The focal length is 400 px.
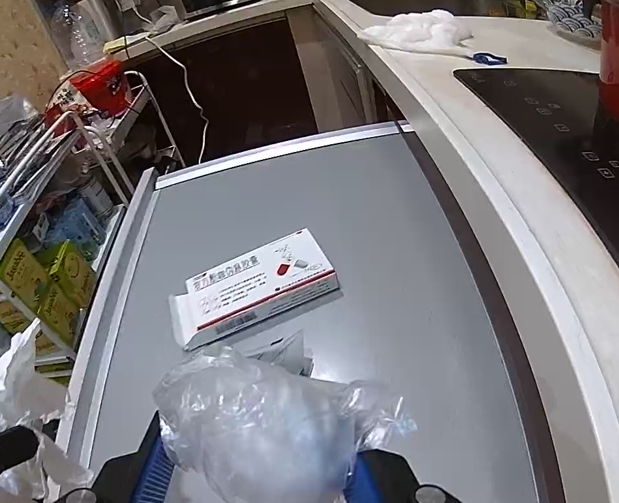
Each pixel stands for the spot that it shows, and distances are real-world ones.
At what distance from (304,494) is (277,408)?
2.2cm

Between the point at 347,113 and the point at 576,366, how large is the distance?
1425 mm

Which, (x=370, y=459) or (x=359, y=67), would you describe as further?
(x=359, y=67)

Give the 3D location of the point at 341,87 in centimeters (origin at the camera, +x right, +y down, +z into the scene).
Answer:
(12.7, -59.6, 137.4)

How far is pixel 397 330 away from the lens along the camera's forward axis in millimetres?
310

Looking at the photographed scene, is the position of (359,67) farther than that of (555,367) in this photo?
Yes

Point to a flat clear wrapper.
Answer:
[287, 351]

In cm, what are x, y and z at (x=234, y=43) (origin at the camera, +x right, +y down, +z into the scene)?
(-22.6, -72.2, 123.1)

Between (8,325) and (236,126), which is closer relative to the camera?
(8,325)

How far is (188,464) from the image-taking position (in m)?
0.08

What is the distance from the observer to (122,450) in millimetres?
272

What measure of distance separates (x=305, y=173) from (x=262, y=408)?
43.2 centimetres

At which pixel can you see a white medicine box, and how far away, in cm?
(261, 284), 34.7 cm

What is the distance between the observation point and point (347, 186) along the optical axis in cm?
46.0

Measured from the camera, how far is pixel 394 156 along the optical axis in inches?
19.21

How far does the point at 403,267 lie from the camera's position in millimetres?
357

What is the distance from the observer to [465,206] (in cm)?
27.5

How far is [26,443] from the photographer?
0.435 feet

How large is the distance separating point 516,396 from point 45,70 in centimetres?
149.1
